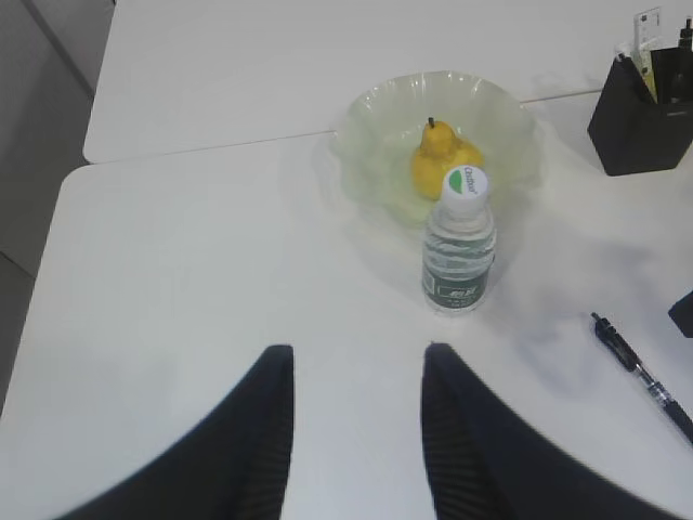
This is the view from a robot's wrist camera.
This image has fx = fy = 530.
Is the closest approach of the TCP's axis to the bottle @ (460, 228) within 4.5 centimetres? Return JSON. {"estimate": false}
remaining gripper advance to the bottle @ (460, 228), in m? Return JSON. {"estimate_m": 0.269}
